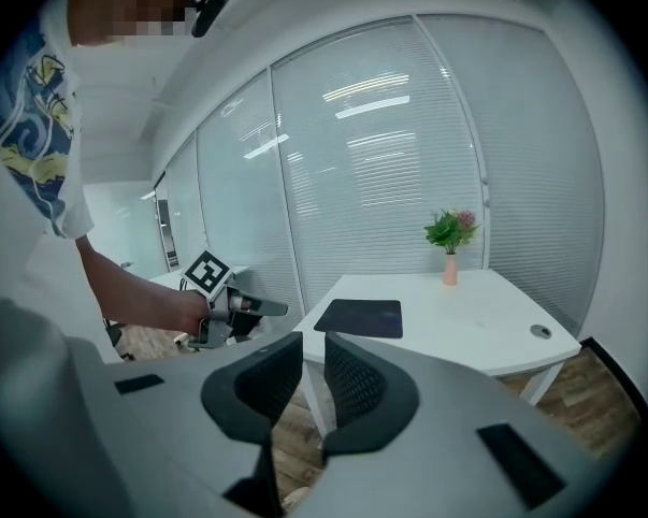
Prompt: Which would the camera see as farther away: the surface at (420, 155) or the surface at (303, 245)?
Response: I'd go with the surface at (303, 245).

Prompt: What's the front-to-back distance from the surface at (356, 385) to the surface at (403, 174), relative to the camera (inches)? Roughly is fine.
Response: Looks like 25 in.

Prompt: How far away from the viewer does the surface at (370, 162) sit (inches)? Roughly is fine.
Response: The camera is 30 in from the surface at (370, 162).

